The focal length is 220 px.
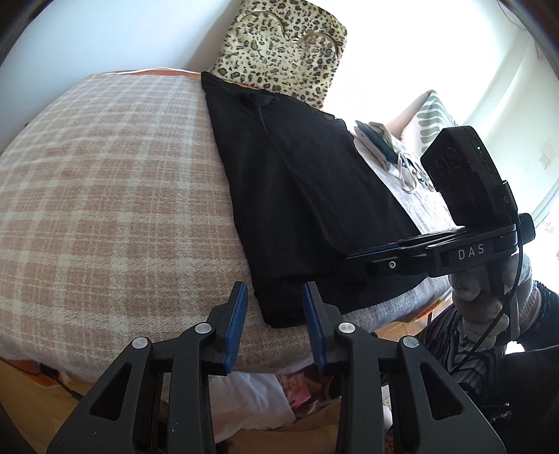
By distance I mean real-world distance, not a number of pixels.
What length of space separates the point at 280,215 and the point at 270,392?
1.300 ft

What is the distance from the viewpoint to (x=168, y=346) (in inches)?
2.66

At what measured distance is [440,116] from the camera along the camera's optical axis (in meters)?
0.686

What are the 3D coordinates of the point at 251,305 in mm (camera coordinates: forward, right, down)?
(139, -16, 50)

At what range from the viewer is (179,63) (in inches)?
18.14

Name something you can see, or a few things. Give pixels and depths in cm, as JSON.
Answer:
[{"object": "striped pillow", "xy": [433, 119], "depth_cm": 70.9}, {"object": "leopard-print cushion", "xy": [282, 52], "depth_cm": 46.6}, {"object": "long black garment", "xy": [307, 196], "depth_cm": 23.2}, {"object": "plaid blanket", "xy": [115, 196], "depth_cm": 14.2}]

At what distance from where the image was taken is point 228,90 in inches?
14.23

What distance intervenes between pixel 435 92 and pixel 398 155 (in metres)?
0.740

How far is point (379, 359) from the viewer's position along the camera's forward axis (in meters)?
0.062

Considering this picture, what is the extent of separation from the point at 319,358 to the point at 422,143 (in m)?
1.078

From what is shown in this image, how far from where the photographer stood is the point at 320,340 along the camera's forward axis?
0.239 feet

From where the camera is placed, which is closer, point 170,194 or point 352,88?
point 170,194

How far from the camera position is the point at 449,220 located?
535mm

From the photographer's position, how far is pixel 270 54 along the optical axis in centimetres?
46.1

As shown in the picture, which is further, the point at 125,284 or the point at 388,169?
the point at 388,169

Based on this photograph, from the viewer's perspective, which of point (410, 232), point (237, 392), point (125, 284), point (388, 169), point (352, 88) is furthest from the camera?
point (352, 88)

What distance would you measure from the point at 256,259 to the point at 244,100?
1.058 feet

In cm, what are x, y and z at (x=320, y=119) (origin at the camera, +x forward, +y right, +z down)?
(45.6, 10.7, -26.5)
